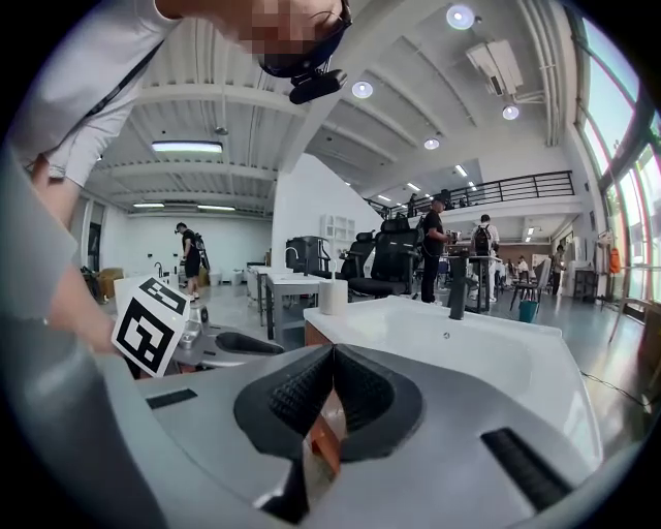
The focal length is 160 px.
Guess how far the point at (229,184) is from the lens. 3.43 m
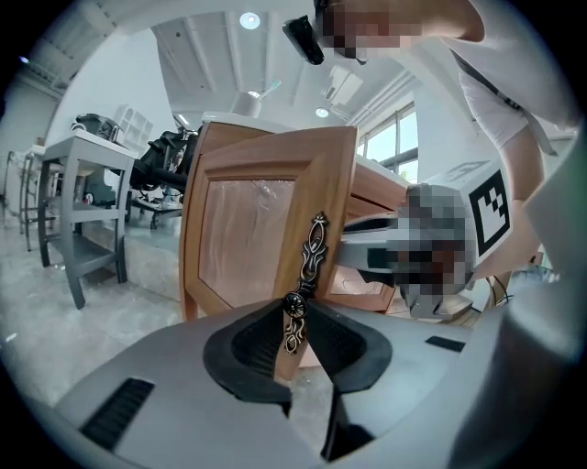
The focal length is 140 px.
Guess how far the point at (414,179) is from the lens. 2.74 m
